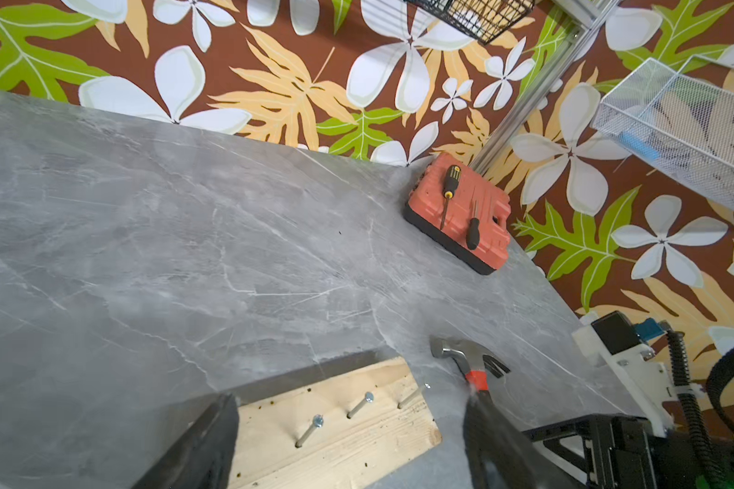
Q: The nail at [367, 397], the wooden block: which is nearer to the fingertips?
A: The wooden block
